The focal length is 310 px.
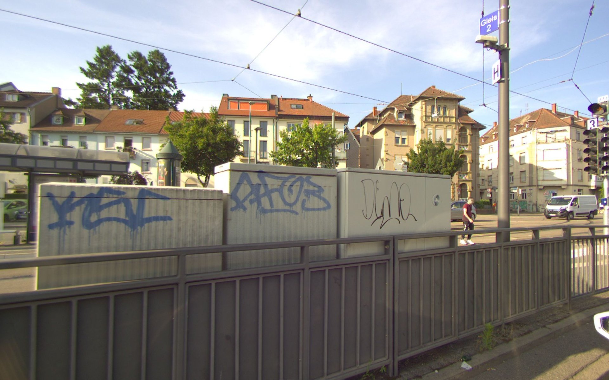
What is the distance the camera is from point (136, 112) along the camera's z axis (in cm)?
4479

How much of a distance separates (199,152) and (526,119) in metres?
59.3

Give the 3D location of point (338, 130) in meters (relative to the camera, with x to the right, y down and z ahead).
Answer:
(3.67, -7.00, 36.60)

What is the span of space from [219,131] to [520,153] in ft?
184

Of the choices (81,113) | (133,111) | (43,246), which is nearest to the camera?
(43,246)

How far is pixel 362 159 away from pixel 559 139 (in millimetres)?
34782

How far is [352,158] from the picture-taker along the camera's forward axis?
232 ft

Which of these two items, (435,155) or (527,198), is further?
(527,198)

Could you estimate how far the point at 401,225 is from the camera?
2.39m

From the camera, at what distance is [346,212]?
2.10 m

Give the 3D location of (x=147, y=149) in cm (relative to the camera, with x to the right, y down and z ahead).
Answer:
(-2134, -547, 4183)

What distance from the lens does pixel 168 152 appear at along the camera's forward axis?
21.1 metres

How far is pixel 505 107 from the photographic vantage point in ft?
10.8

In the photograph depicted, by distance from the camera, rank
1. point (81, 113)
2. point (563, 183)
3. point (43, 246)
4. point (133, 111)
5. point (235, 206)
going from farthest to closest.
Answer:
point (563, 183) > point (133, 111) > point (81, 113) > point (43, 246) > point (235, 206)

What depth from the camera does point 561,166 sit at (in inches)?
2103

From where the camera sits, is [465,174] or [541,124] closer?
[465,174]

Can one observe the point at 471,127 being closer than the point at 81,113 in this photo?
No

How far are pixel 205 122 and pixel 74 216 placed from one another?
23.1 meters

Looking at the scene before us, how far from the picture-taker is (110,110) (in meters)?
44.6

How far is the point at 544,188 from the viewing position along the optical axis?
5233 centimetres

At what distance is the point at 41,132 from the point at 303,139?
35562 millimetres

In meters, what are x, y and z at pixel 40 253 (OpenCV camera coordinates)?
(-6.89, 1.54, 8.09)

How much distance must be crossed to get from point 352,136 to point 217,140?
148 feet
